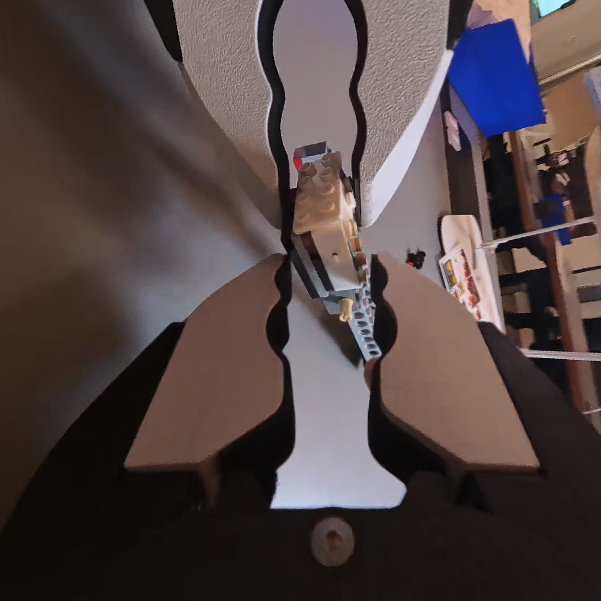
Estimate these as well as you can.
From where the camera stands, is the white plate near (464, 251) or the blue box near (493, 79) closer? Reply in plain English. Depth-wise, of the white plate near (464, 251) and the blue box near (493, 79), the nearer is the white plate.
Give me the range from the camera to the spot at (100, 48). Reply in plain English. Along the camera's viewing axis, the spot at (100, 48) is 14.0 centimetres out.
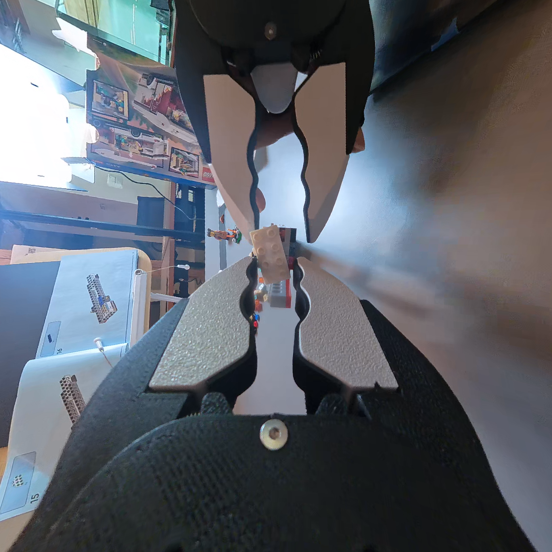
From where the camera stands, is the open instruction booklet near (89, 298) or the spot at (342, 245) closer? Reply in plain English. Depth-wise, of the open instruction booklet near (89, 298) and the spot at (342, 245), the nearer is the spot at (342, 245).
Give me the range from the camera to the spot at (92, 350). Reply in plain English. Along the camera's viewing axis, the spot at (92, 350) is 35.3 centimetres out.
